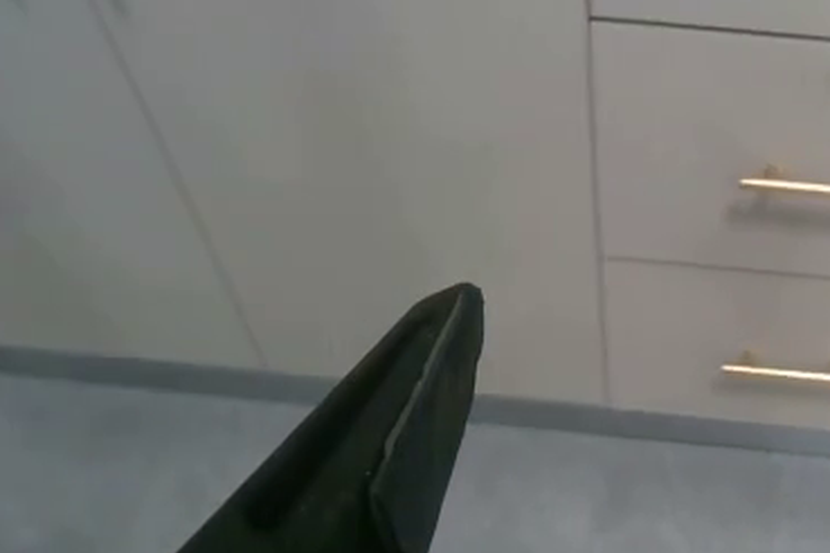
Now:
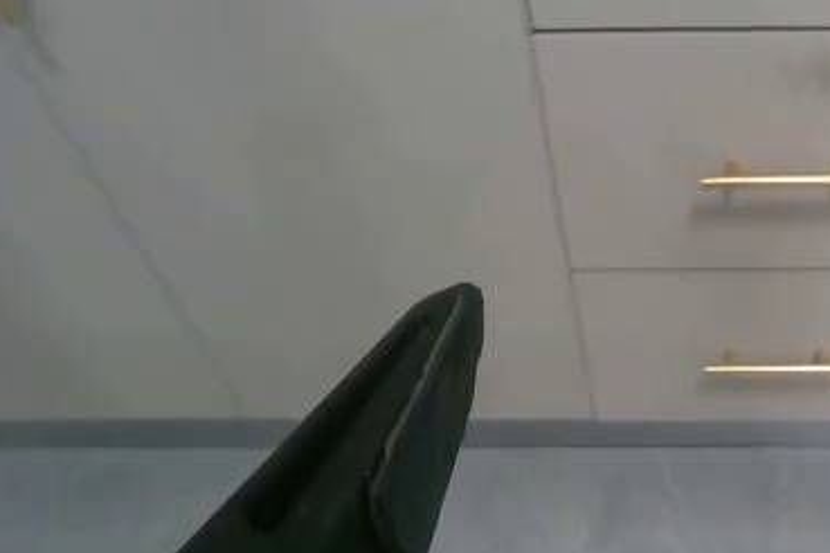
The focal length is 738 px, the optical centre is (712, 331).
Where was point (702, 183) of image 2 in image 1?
[741, 183]
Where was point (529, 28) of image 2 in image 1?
[587, 14]
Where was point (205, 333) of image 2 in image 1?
[236, 286]
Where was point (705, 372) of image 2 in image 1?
[722, 370]
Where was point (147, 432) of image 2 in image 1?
[166, 379]
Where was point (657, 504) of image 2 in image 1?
[661, 498]
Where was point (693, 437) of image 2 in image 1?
[702, 435]
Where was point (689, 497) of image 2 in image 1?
[692, 494]
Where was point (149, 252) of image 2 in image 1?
[192, 201]
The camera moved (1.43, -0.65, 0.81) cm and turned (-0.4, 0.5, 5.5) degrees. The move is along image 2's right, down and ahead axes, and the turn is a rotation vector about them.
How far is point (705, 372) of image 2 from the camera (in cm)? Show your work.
Match in image 1: (722, 370)
Lens distortion: small
Corrected for the turn = (722, 370) rotated by (0.4, -0.5, -5.5) degrees = (719, 364)
Parallax in x = 719 - 705 = 14 px
Pixels from centre = 719 - 712 = 7 px
Depth = (focal length * move right - pixels from centre * move ahead) / parallax = (738 * 1.43 - 7 * 0.81) / 14 = (1055.34 - 5.67) / 14 = 1049.67 / 14 = 75.0 cm
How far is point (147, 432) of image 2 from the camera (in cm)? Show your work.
Match in image 1: (166, 379)
Lens distortion: small
Corrected for the turn = (166, 379) rotated by (0.4, -0.5, -5.5) degrees = (163, 427)
Parallax in x = 163 - 147 = 16 px
Pixels from centre = 163 - 712 = -549 px
Depth = (focal length * move right - pixels from centre * move ahead) / parallax = (738 * 1.43 - (-549) * 0.81) / 16 = (1055.34 - (-444.69)) / 16 = 1500.03 / 16 = 93.8 cm
